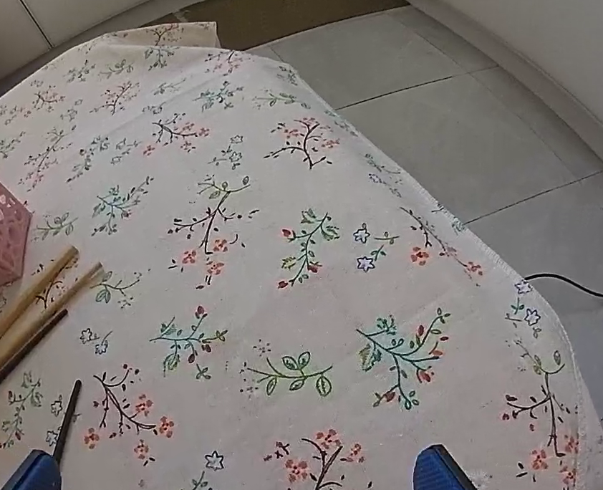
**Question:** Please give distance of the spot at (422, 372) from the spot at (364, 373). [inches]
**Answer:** approximately 1.1 inches

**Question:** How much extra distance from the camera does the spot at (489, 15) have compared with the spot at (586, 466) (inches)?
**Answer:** approximately 19.7 inches

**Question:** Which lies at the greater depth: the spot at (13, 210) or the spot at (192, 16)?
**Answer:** the spot at (192, 16)

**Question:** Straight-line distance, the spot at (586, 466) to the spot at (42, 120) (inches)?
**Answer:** approximately 20.6 inches

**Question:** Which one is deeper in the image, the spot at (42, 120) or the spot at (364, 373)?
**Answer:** the spot at (42, 120)

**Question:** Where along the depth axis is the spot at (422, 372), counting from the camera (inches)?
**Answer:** approximately 7.7 inches

